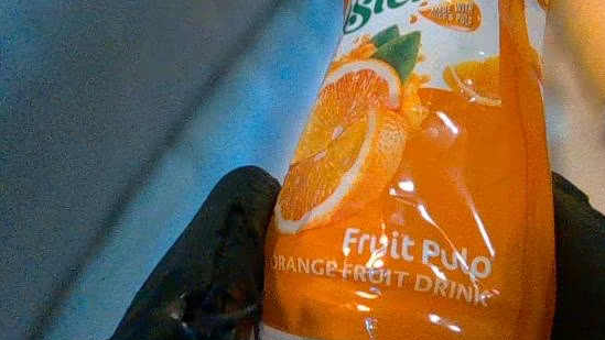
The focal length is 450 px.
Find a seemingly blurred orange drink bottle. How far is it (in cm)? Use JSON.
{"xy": [423, 150], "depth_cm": 7.0}
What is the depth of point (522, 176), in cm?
7.0
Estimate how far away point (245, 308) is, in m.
0.067
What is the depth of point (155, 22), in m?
0.128
